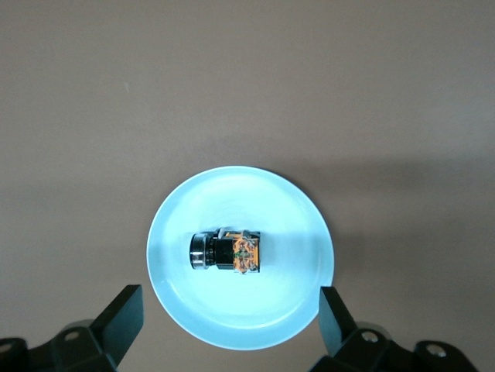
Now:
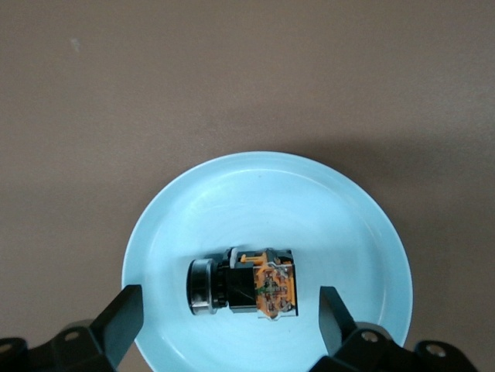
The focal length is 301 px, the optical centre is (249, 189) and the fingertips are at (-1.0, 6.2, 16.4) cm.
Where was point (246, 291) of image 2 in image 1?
[227, 254]
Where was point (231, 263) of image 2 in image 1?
[219, 236]
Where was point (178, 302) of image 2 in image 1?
[182, 262]
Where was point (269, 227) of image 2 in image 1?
[247, 216]
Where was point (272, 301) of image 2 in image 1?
[243, 262]
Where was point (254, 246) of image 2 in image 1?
[235, 227]
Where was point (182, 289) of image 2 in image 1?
[186, 252]
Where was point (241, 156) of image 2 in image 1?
[231, 168]
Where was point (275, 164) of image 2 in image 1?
[253, 175]
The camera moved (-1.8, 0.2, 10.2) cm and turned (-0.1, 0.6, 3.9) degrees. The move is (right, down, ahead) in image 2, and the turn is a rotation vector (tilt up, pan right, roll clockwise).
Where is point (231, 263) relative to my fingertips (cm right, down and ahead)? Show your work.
In image 1: (219, 236)
Lens distortion: small
Corrected for the turn = (219, 236) rotated by (0.1, -0.6, -3.9) degrees = (219, 238)
Shift in y = 238 − 263 = -25 px
Pixels from centre = 238 − 189 = 49 px
Depth = (focal length × move down − pixels from centre × move ahead) / shift = (301 × 0.2 − 49 × 10.2) / (-25) = (60.2 − 499.8) / (-25) = -439.6 / (-25) = 17.6 cm
Right of the camera = (x − centre x) × depth / focal length = (231 − 249) × 17.6 / 301 = -1.1 cm
Down from the camera = (y − centre y) × depth / focal length = (263 − 189) × 17.6 / 301 = 4.3 cm
From the fingertips = (right, down, depth) − fingertips = (-1.1, 4.3, 17.6) − (-1.0, 6.2, 16.4) = (-0.1, -1.9, 1.2) cm
Would the fingertips close on that exact spot? maybe
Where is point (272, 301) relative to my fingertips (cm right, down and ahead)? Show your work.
In image 1: (243, 262)
Lens distortion: small
Corrected for the turn = (243, 262) rotated by (0.1, -0.6, -3.9) degrees = (245, 262)
Shift in y = 262 − 301 = -39 px
Pixels from centre = 262 − 189 = 73 px
Depth = (focal length × move down − pixels from centre × move ahead) / shift = (301 × 0.2 − 73 × 10.2) / (-39) = (60.2 − 744.6) / (-39) = -684.4 / (-39) = 17.5 cm
Right of the camera = (x − centre x) × depth / focal length = (272 − 249) × 17.5 / 301 = 1.3 cm
Down from the camera = (y − centre y) × depth / focal length = (301 − 189) × 17.5 / 301 = 6.5 cm
From the fingertips = (right, down, depth) − fingertips = (1.3, 6.5, 17.5) − (-1.0, 6.2, 16.4) = (2.3, 0.3, 1.1) cm
Would the fingertips close on that exact spot? maybe
